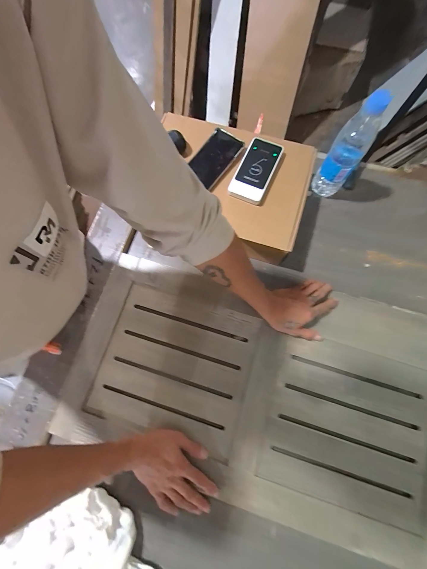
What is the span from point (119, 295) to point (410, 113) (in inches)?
70.17

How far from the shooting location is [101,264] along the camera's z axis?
0.512m

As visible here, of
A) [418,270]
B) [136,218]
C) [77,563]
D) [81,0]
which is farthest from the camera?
[418,270]

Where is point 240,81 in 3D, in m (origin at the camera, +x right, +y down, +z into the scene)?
(0.140, -1.093, 1.224)

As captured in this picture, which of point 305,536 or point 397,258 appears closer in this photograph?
point 305,536

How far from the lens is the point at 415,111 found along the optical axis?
125.1 centimetres

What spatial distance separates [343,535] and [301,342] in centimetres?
33.1

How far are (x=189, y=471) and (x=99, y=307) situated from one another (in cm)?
36.7

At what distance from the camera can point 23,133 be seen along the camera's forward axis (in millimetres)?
136

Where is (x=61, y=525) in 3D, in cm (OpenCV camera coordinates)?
(-25.8, 40.9, 36.8)

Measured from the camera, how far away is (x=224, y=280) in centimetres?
35.7

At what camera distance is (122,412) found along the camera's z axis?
44.1 cm

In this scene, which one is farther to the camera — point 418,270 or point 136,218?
point 418,270

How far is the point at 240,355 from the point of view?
1.539 ft

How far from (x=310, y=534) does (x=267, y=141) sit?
0.756 metres

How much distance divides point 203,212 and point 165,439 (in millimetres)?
405

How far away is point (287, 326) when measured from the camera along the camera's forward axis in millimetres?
443

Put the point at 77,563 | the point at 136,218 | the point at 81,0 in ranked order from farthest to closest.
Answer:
the point at 77,563
the point at 136,218
the point at 81,0

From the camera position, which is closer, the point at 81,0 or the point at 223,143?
the point at 81,0

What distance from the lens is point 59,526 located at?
36.6cm

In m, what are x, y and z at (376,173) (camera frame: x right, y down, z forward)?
(0.410, -0.278, 0.573)

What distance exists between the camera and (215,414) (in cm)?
43.6

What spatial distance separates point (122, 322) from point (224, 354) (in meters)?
0.234
